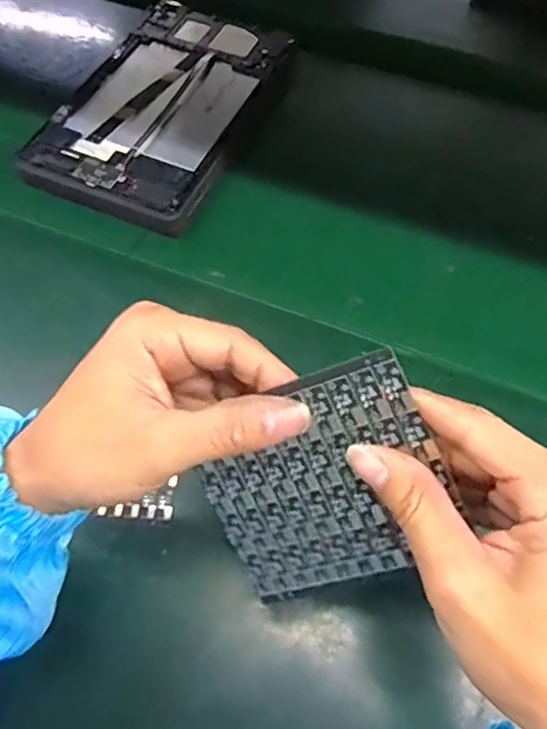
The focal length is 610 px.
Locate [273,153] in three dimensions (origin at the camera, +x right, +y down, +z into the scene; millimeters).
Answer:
(1, -188, 519)

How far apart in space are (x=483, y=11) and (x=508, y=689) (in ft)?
2.20

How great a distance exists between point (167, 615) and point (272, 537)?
0.495 ft

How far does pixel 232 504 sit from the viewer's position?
10.67 inches

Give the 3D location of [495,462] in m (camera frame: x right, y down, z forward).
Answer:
(0.074, 0.031, 0.207)

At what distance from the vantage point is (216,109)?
0.52 meters

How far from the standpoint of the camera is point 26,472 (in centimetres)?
24.2

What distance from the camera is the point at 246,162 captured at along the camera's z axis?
0.51 metres

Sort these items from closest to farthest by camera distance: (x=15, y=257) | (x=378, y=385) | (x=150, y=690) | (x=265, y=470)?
(x=378, y=385) → (x=265, y=470) → (x=150, y=690) → (x=15, y=257)

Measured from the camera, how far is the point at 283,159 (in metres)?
0.52

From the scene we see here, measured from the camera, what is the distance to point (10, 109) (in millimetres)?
566

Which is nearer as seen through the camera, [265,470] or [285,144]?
[265,470]

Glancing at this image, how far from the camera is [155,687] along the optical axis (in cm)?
37.7

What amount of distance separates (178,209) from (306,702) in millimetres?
338

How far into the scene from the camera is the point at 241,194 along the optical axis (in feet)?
1.65

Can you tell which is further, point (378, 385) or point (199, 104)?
point (199, 104)

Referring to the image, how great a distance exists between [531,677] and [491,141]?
51.0 cm

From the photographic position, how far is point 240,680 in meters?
0.38

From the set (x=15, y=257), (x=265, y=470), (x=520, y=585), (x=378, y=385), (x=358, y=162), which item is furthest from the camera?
(x=358, y=162)

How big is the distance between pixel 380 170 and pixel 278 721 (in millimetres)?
432

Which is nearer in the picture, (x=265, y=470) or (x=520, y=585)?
(x=520, y=585)

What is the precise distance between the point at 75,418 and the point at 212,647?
208mm

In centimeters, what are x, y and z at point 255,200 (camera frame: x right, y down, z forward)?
(-1.5, -14.1, 50.7)
